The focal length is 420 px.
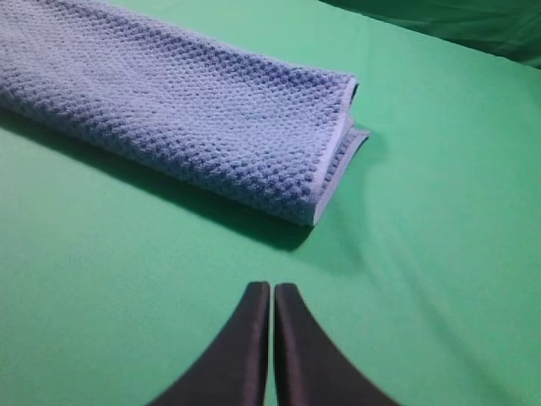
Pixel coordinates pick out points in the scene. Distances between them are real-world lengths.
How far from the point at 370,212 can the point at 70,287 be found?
21.1cm

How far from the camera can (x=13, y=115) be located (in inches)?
13.22

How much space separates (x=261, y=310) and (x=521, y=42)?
27.02 inches

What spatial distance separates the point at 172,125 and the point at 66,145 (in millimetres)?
85

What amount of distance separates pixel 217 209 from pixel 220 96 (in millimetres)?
119

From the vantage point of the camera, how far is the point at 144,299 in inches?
9.36

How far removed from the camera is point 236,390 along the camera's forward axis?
0.224 ft

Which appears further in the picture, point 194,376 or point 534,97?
point 534,97

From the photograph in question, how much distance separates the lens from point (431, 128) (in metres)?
0.43

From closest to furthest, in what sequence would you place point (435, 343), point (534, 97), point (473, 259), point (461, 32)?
point (435, 343) < point (473, 259) < point (534, 97) < point (461, 32)

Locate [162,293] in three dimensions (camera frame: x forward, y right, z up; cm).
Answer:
(24.3, -6.2, -5.9)

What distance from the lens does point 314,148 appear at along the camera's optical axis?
30.6cm

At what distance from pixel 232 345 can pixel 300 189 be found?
19.8 cm

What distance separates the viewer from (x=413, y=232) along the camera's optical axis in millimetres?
314

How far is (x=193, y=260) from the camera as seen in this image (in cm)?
26.3

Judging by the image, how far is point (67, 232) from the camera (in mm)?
263

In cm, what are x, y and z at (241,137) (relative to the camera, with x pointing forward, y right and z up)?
(32.1, -2.2, 4.2)

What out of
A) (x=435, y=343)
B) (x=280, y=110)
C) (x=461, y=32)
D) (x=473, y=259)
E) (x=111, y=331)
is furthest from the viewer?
(x=461, y=32)

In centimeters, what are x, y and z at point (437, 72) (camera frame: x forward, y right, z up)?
(53.1, 21.1, 15.2)

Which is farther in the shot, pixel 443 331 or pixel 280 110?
pixel 280 110

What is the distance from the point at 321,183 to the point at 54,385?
0.19m

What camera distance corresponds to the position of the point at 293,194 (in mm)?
276

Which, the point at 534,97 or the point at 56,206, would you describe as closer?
the point at 56,206
